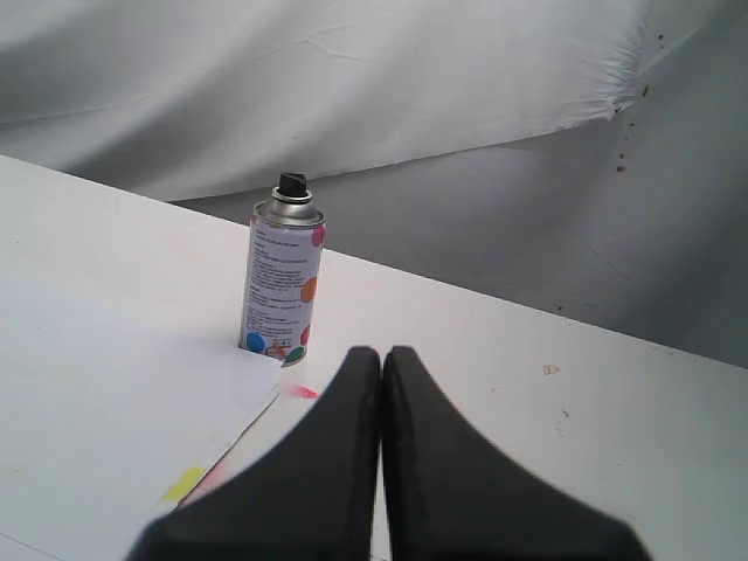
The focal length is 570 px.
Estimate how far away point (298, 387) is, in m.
0.47
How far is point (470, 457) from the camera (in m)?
0.07
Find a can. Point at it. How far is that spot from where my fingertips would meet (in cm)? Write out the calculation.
Where the fingertips would meet: at (380, 420), depth ≈ 12.0 cm
Can: at (282, 284), depth ≈ 45.9 cm
Ahead = object depth − fingertip depth = 45.9 − 12.0 = 33.9 cm
Right of the fingertips ≈ -7.4 cm
Down from the fingertips ≈ -1.3 cm
Straight-line distance = √(ahead² + right² + down²) = √(33.9² + (-7.4)² + (-1.3)²) = 34.7 cm
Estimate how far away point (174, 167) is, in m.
1.10
